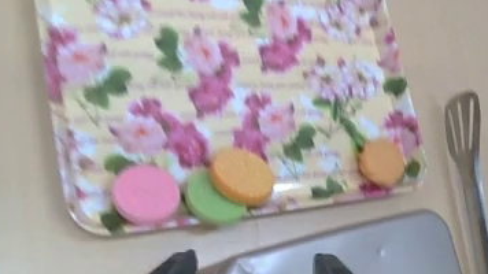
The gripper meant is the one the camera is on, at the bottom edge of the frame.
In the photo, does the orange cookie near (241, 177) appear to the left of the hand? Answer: Yes
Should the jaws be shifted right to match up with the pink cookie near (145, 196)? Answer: No
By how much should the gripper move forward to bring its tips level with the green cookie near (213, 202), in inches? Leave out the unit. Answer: 5.9
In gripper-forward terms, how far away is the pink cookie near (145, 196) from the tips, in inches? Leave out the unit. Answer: 5.7
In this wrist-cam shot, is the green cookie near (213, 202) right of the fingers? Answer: No
